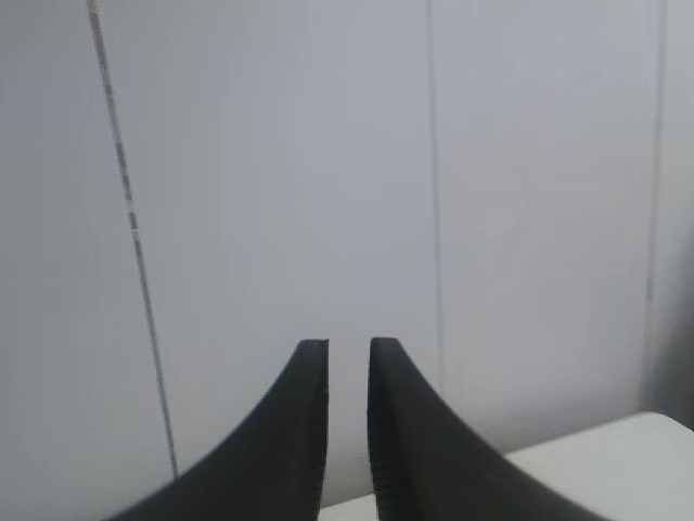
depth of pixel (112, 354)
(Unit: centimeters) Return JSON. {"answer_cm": 55.8}
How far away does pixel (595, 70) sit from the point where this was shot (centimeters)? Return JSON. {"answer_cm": 63.7}
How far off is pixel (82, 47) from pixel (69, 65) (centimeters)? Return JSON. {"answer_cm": 1.9}
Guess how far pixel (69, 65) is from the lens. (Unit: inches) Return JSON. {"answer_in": 18.9}
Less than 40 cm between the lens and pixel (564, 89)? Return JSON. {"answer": false}
